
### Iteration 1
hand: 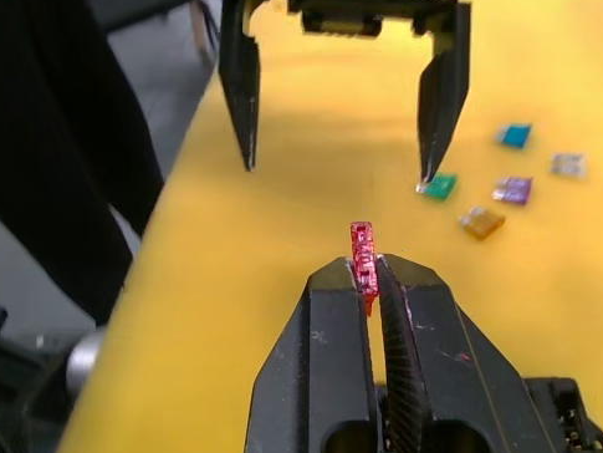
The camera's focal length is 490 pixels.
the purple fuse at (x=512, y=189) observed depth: 26 cm
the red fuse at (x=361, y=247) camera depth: 10 cm
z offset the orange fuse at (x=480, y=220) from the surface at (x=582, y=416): 9 cm

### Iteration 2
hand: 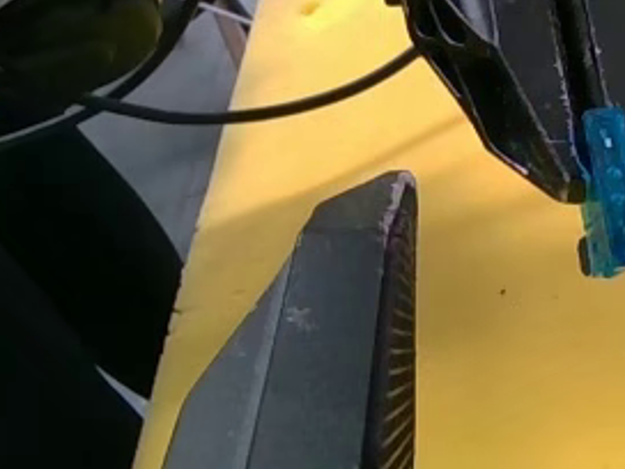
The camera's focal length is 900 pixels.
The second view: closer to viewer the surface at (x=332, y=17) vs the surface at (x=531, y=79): The surface at (x=531, y=79)
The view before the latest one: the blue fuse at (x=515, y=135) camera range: 29 cm
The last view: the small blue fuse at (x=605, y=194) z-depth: 10 cm
